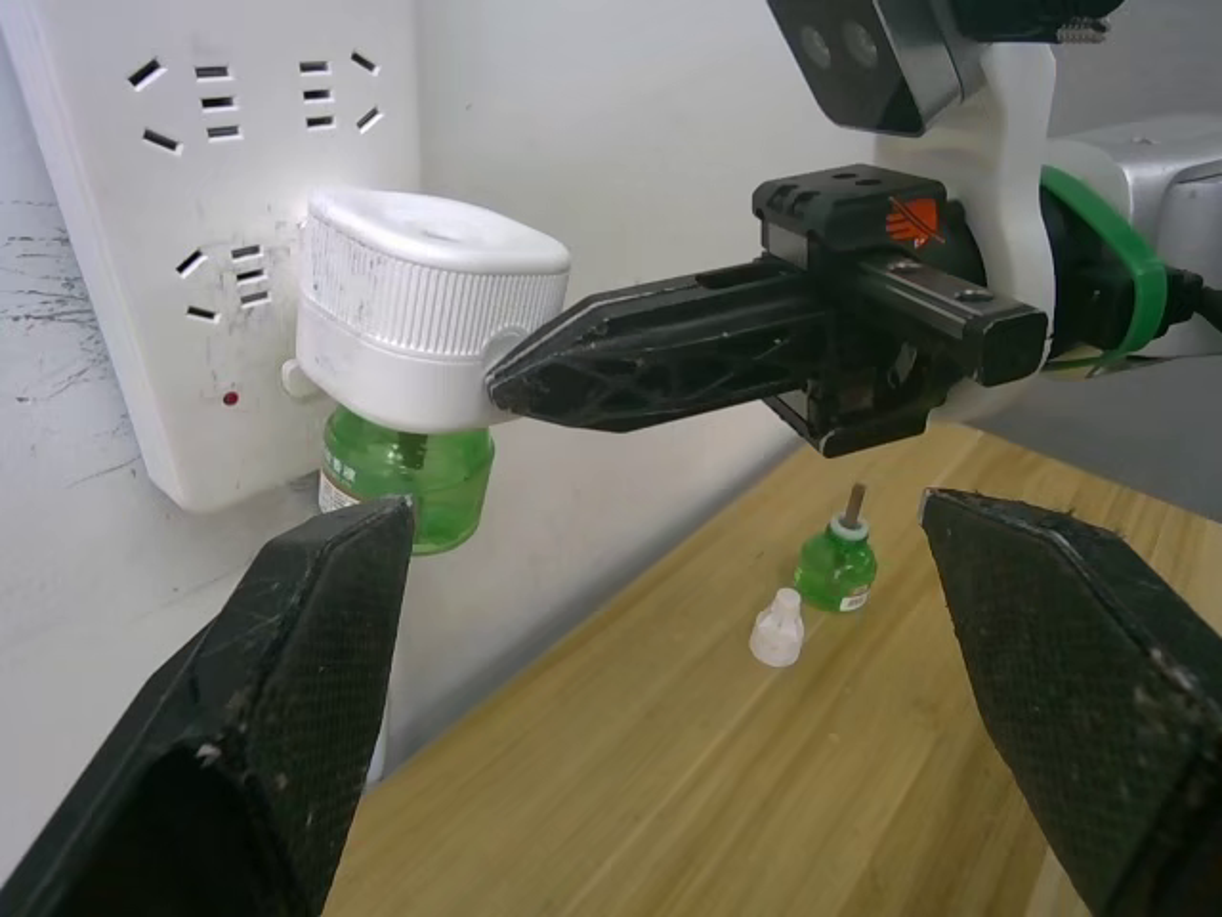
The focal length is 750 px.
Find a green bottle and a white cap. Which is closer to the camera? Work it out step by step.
Green bottle: pixel (371, 463), depth ≈ 16.9 cm
White cap: pixel (778, 635), depth ≈ 38.1 cm
Compare the depths: 16.9 < 38.1
Closer: green bottle
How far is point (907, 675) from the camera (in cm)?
38.4
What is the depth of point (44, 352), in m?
0.18
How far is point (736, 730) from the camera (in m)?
0.35
